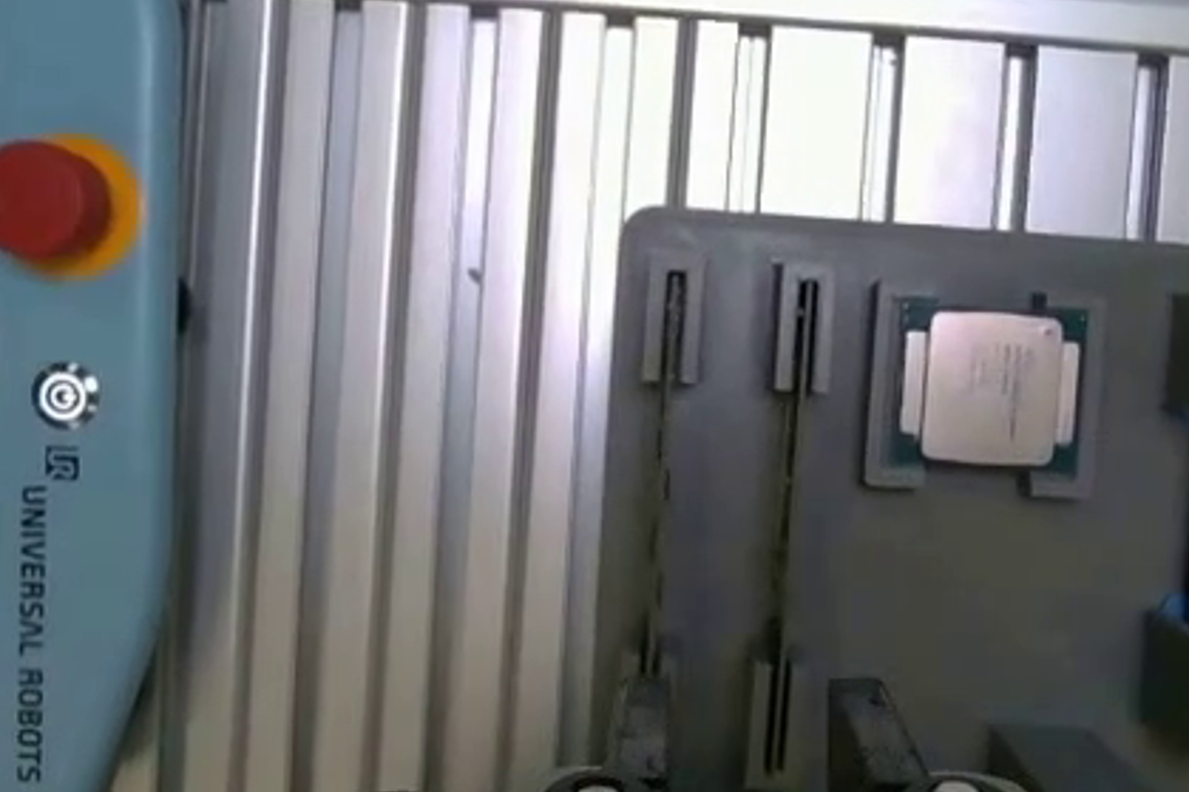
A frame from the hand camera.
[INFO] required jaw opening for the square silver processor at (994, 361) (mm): 38
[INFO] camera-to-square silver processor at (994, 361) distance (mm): 311
